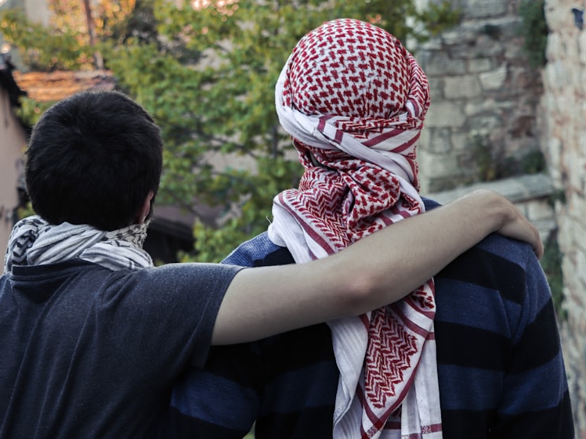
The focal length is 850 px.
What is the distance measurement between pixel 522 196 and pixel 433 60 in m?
1.53

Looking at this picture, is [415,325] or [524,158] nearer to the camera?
[415,325]

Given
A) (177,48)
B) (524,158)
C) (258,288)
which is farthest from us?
(177,48)

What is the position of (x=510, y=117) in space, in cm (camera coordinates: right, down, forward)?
(182, -86, 719)

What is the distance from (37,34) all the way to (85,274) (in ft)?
30.5

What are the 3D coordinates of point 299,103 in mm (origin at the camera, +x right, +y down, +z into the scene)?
(11, -199, 1461)

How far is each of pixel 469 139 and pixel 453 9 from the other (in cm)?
110

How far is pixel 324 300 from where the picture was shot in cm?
136

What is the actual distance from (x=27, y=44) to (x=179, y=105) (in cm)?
335

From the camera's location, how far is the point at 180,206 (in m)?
8.39

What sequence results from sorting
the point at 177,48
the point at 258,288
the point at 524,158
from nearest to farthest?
the point at 258,288 < the point at 524,158 < the point at 177,48

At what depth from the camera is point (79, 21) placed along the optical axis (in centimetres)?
2017

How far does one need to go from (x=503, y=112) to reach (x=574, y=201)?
185 cm

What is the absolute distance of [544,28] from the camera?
6.78m

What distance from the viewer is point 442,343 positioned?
4.76ft

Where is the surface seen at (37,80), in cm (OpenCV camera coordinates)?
(-363, -199, 1200)

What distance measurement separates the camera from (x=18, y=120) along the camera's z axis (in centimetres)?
1062

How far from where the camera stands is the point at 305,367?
1473 millimetres

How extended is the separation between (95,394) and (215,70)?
6570 mm

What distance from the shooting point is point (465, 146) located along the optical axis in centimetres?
728

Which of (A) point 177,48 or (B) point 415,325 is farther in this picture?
(A) point 177,48

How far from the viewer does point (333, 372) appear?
1.46 m

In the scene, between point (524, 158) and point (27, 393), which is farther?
point (524, 158)
